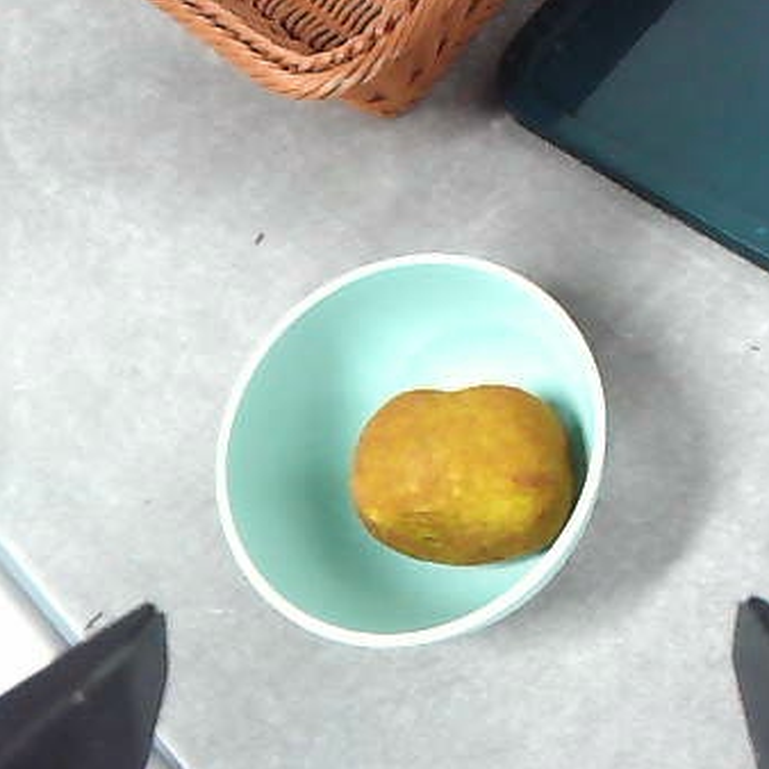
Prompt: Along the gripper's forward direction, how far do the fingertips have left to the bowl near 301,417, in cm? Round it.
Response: Approximately 21 centimeters.

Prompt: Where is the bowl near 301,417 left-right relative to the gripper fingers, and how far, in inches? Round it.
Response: About 2 inches to the left.

